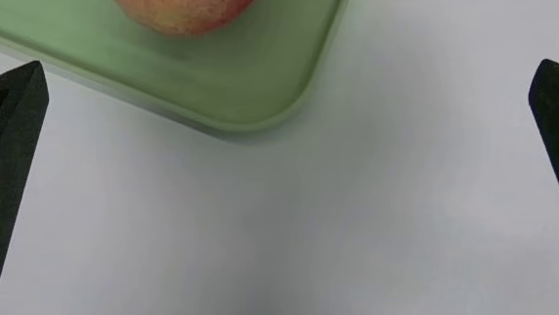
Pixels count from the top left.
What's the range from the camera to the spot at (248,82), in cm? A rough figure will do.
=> 28
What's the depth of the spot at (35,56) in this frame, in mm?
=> 291
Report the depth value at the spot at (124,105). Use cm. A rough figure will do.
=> 29
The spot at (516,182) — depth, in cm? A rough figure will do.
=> 27
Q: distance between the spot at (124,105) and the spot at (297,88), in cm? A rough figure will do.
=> 8
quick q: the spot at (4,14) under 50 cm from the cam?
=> Yes
